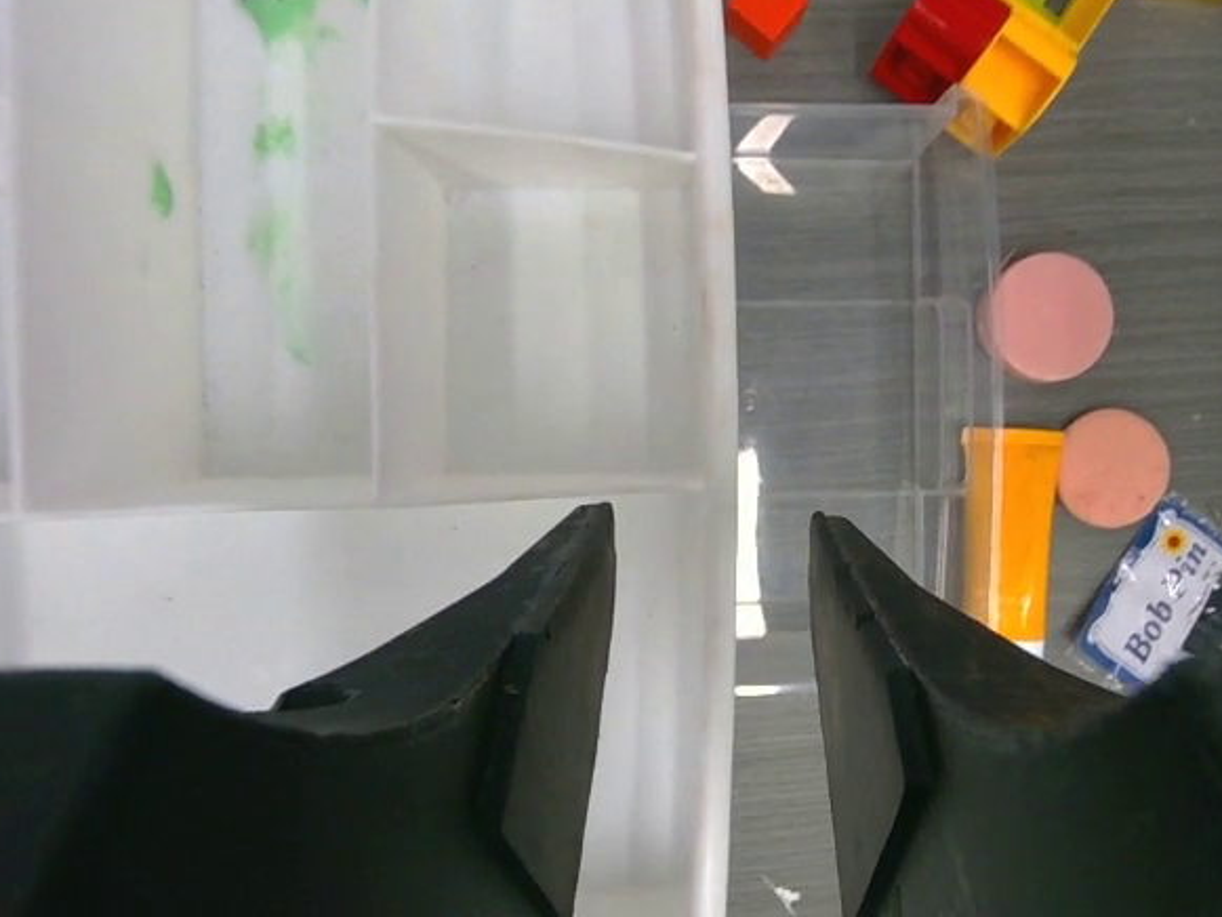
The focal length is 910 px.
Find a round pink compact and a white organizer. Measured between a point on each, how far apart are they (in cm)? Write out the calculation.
Round pink compact: at (1048, 306), depth: about 38.6 cm
White organizer: at (516, 276), depth: about 19.1 cm
Offset in the image plane: about 18.3 cm
Depth offset = 38.6 - 19.1 = 19.5 cm
Straight-line distance = sqrt(offset in the image plane^2 + depth offset^2) = sqrt(18.3^2 + 19.5^2) = 26.7 cm
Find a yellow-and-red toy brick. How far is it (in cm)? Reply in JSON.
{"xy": [1029, 13], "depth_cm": 35.1}
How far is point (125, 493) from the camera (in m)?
0.158
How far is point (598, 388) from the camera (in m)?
0.191
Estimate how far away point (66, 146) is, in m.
0.151
